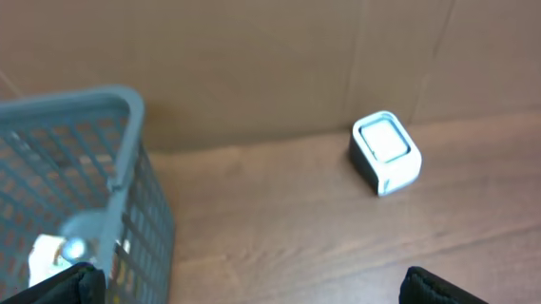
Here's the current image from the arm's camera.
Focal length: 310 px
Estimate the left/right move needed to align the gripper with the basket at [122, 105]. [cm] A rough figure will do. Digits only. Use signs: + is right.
-16
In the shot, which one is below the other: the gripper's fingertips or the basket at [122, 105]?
the gripper's fingertips
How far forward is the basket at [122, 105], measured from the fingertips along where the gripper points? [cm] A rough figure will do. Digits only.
33
